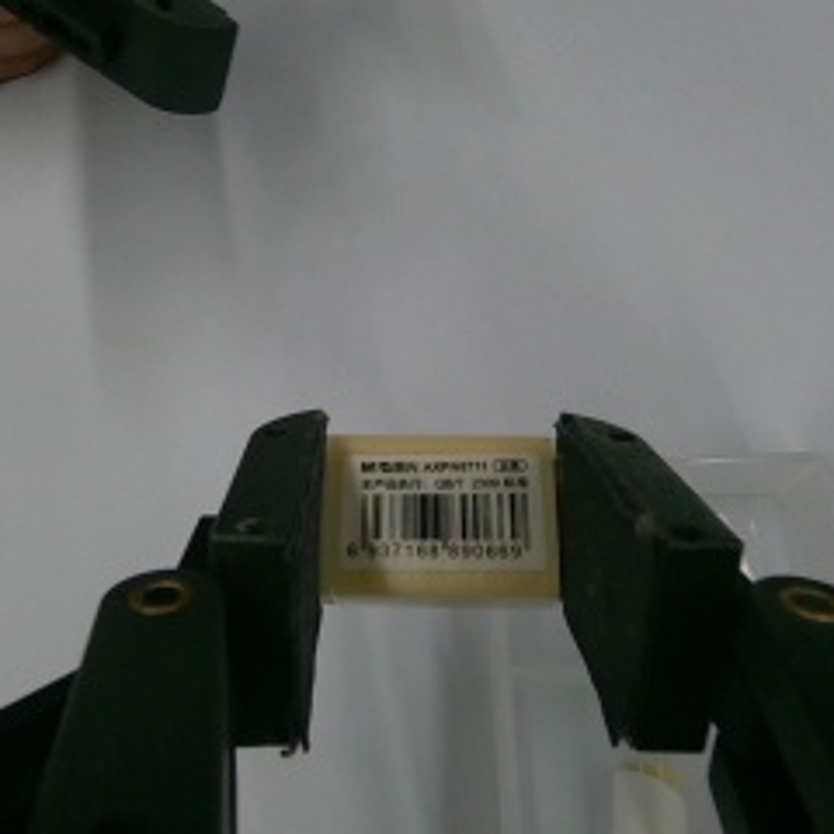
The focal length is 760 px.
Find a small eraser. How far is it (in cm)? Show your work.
Position in the image: (439, 533)
Opposite edges: (438, 598), (442, 438)
Size in the image = sqrt((442 - 438)^2 + (598 - 438)^2) = 160 px
True size ≈ 1.9 cm
Depth = focal length * true size / size in the image = 760 * 1.9 / 160 = 9.0 cm
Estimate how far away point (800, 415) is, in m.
0.183
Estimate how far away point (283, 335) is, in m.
0.195
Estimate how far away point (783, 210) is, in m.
0.210
